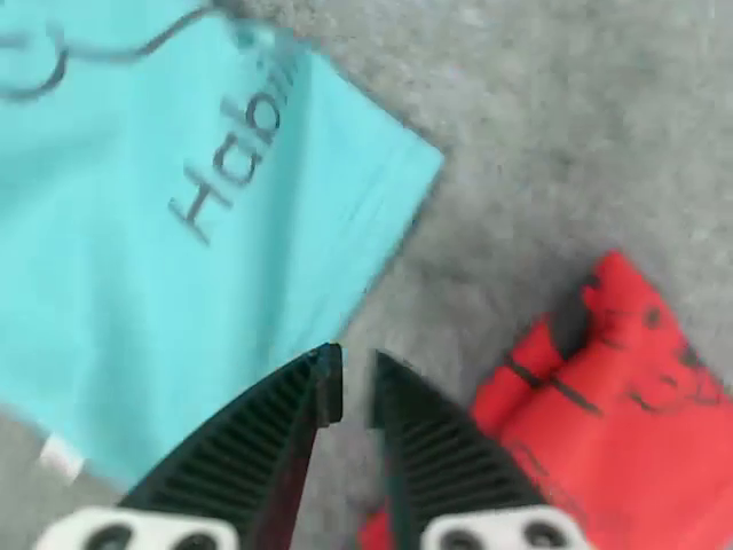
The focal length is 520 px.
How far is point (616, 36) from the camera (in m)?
0.20
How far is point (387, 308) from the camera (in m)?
0.20
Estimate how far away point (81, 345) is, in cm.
18.2
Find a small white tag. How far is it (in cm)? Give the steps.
Pixel: (57, 457)
Endpoints: (43, 446), (80, 472)
Apparent span = √((80 − 43)² + (472 − 446)²) = 45 px
Real span ≈ 1.6 cm
Depth = focal length × real span / apparent span = 520 × 1.6 / 45 = 18.5 cm
